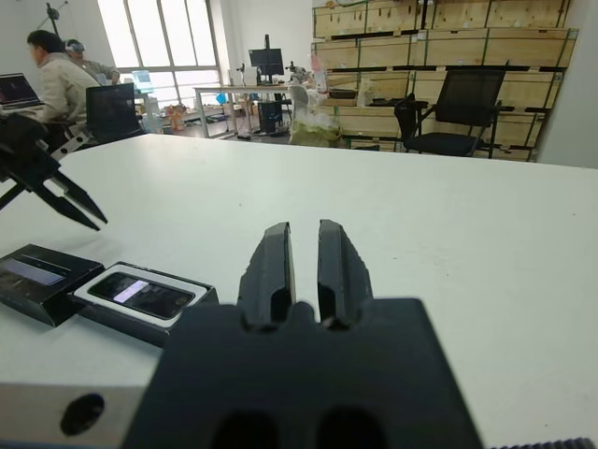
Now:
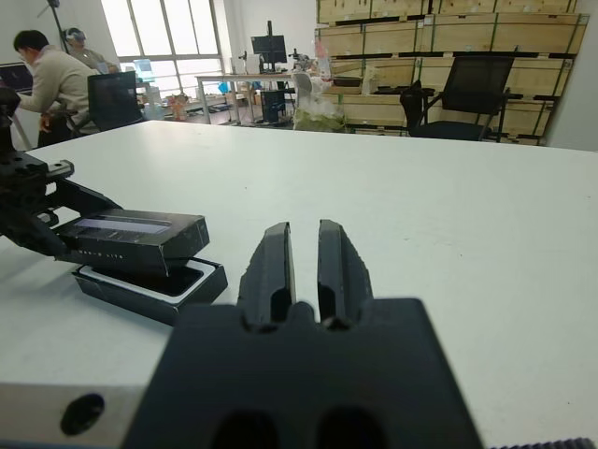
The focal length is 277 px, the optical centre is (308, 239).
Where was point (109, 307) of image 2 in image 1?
[103, 329]
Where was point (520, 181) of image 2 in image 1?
[510, 198]
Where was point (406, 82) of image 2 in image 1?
[401, 95]
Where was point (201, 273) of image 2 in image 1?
[193, 295]
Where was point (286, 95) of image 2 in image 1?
[283, 106]
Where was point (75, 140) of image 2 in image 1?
[74, 154]
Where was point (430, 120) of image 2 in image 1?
[424, 131]
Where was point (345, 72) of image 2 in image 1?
[340, 85]
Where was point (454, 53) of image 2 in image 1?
[447, 67]
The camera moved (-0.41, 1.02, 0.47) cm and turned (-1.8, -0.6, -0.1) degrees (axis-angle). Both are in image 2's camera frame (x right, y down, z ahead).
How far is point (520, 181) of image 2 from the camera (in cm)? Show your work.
Match in image 1: (510, 198)
Lens distortion: small
With the camera's turn undone = (510, 198) rotated by (1.8, 0.6, 0.1) degrees = (516, 189)
Disparity in y = 189 - 181 = 8 px, too small to triangulate
Estimated depth ≈ 37.8 cm
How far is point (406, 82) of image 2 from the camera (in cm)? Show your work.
Match in image 1: (401, 95)
Lens distortion: small
With the camera's turn undone = (401, 95) rotated by (1.8, 0.6, 0.1) degrees = (406, 83)
Disparity in y = 83 - 82 = 1 px, too small to triangulate
Estimated depth ≈ 274.0 cm
